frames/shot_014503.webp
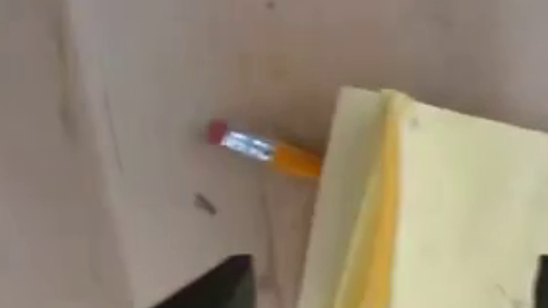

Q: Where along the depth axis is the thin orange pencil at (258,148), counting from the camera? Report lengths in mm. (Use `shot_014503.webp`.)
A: Approx. 188 mm.
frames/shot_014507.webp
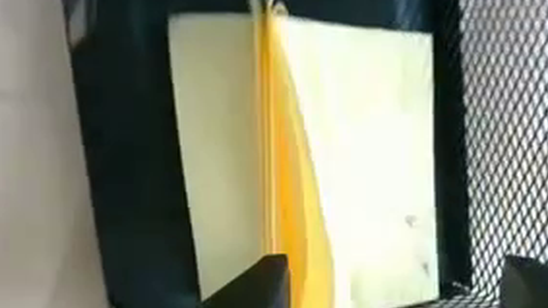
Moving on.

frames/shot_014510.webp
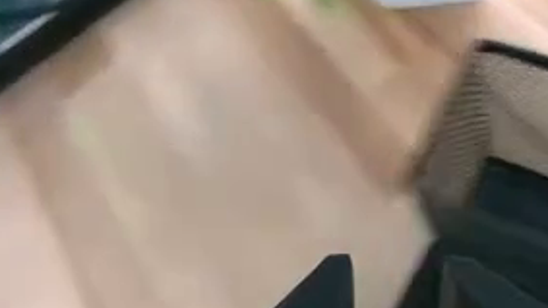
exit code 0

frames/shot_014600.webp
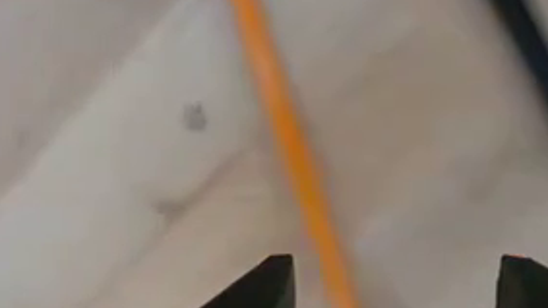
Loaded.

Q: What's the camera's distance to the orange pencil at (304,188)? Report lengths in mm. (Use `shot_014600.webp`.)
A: Approx. 197 mm.
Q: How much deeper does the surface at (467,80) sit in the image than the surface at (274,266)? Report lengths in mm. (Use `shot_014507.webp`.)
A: Approx. 74 mm.
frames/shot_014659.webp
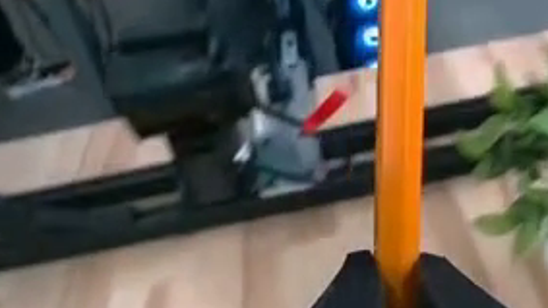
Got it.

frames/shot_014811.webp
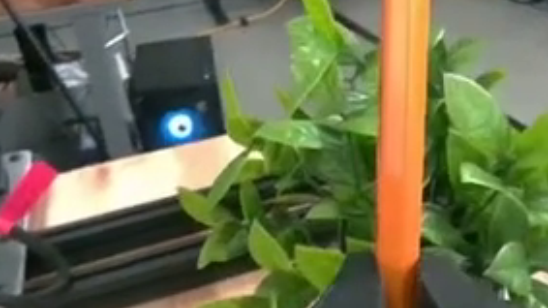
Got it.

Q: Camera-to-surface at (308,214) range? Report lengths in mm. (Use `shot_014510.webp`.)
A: Approx. 291 mm.
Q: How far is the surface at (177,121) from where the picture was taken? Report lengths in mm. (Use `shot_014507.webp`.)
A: Approx. 147 mm.
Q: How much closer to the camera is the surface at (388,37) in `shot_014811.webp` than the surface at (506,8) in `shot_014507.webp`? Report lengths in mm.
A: 59 mm.
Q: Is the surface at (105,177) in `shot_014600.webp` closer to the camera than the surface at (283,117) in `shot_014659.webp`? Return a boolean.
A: True
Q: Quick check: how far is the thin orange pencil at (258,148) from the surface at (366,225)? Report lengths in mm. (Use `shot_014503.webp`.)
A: Approx. 42 mm.
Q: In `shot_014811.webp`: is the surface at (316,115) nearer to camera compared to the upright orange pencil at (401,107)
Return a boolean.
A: False
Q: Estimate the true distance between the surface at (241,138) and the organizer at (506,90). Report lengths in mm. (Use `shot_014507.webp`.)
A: Approx. 71 mm.
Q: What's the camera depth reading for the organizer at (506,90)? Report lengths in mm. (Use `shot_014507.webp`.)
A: Approx. 159 mm.
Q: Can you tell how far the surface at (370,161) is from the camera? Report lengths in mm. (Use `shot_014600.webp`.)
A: Approx. 196 mm.
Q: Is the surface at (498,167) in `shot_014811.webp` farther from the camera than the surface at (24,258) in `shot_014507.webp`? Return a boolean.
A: True
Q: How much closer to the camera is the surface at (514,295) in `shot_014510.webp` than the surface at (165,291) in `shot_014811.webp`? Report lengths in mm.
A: 261 mm.
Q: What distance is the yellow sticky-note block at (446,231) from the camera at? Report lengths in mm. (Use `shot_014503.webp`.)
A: Approx. 171 mm.
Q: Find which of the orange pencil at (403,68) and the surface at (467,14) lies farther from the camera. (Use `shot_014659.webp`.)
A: The surface at (467,14).
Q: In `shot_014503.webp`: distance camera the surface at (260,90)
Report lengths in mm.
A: Approx. 189 mm.
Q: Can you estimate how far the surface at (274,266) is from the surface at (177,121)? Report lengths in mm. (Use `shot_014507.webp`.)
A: Approx. 59 mm.
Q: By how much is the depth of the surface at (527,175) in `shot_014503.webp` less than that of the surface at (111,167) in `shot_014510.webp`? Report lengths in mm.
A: 163 mm.
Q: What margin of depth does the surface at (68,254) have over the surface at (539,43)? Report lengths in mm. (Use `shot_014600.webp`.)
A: Approx. 33 mm.
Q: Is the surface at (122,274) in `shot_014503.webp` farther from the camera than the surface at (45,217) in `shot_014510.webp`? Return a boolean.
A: False
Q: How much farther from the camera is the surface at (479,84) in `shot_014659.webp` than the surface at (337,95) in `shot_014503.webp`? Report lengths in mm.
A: 370 mm.
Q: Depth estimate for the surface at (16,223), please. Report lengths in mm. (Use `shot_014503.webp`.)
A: Approx. 199 mm.
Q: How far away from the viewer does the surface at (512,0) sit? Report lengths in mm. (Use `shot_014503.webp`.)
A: Approx. 182 mm.
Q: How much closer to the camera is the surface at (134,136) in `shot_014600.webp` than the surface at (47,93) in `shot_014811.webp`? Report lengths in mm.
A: 2308 mm.
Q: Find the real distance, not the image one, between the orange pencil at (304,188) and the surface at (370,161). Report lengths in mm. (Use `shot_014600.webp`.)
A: Approx. 22 mm.
